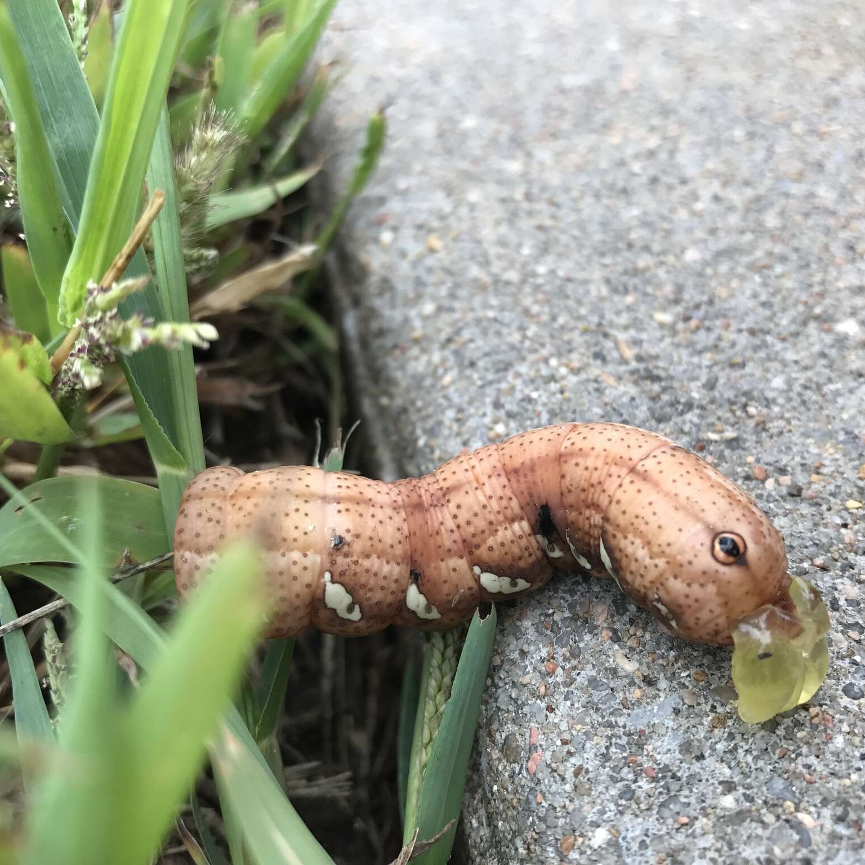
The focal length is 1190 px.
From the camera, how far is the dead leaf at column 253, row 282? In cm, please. 14.9 cm
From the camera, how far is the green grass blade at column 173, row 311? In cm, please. 12.4 cm
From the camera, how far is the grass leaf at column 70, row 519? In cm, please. 12.1 cm
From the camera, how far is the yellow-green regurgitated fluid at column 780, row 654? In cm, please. 11.1 cm
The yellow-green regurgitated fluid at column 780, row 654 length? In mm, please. 14 mm
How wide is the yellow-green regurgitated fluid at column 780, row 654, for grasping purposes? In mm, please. 10 mm
